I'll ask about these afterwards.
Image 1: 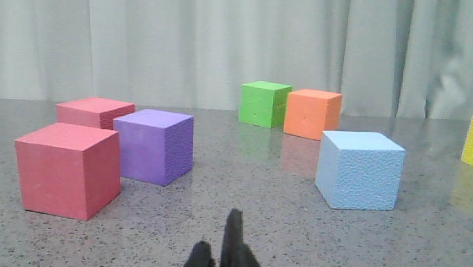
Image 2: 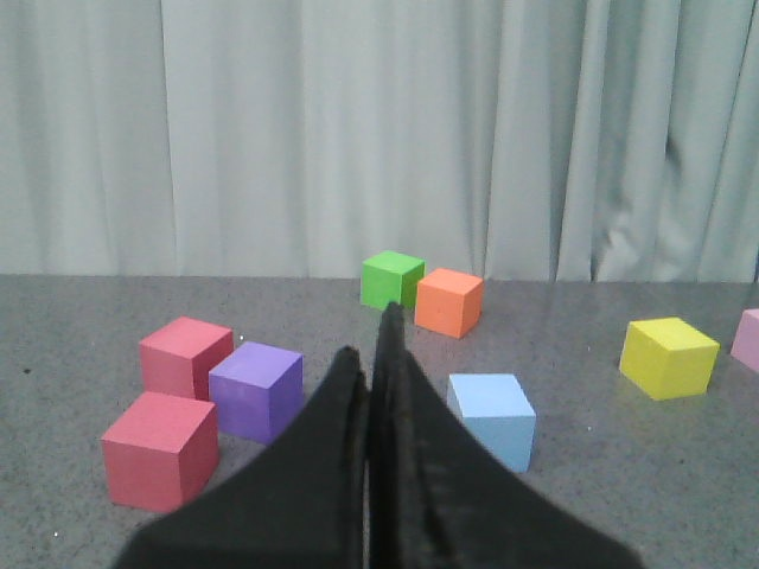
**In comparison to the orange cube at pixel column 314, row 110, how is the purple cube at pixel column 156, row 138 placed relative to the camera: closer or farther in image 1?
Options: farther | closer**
closer

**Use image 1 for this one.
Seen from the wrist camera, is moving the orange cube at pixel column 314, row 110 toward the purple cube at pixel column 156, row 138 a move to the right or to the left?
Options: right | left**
left

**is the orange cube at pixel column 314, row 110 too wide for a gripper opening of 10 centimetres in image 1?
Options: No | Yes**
No

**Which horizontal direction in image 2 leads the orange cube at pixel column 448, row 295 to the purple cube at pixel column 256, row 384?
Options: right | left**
left

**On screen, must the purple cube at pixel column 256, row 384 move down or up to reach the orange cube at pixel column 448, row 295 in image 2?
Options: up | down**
up

